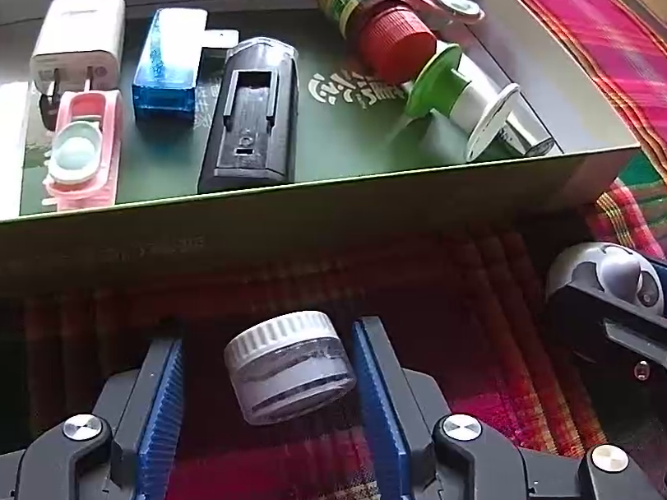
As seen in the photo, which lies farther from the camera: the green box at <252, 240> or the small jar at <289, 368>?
the green box
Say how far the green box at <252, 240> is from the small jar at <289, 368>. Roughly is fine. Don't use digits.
thirty-seven millimetres
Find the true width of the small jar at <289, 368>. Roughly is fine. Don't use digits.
twenty-seven millimetres
